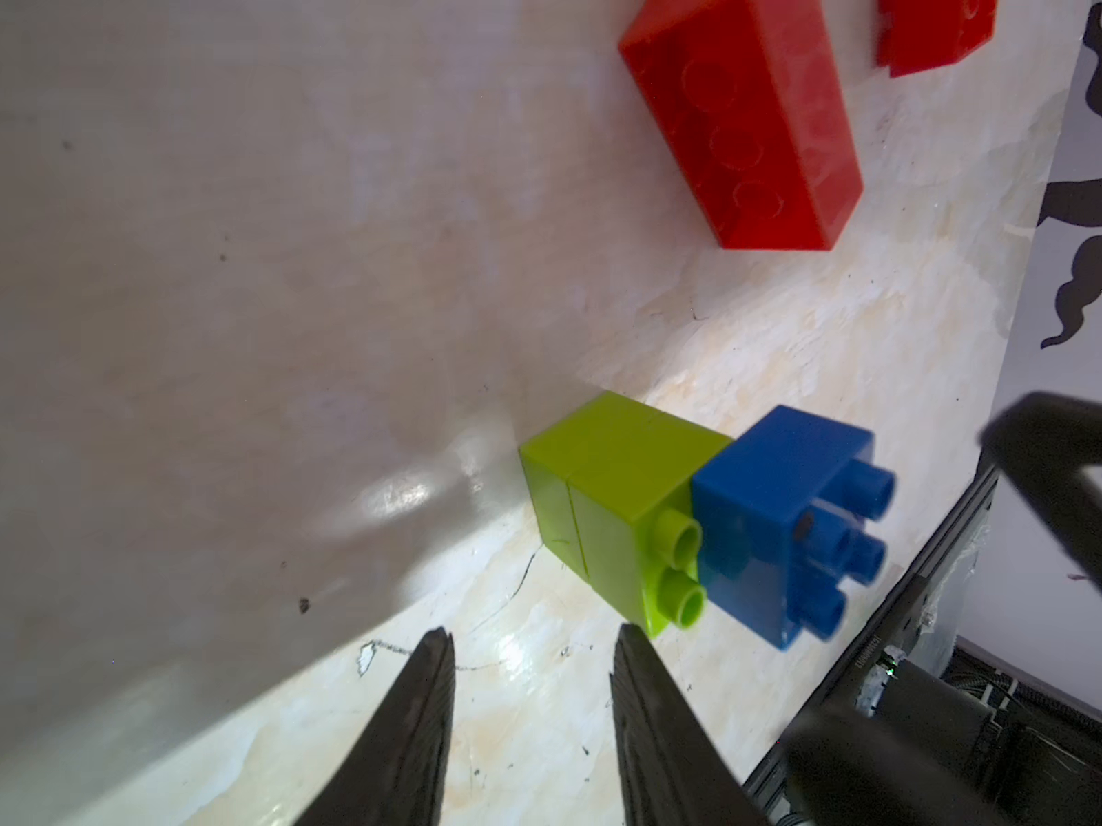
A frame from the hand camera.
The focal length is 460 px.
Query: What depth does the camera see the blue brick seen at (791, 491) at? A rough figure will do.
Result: 8 centimeters.
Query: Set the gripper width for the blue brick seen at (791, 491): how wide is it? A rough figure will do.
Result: 4 centimeters.
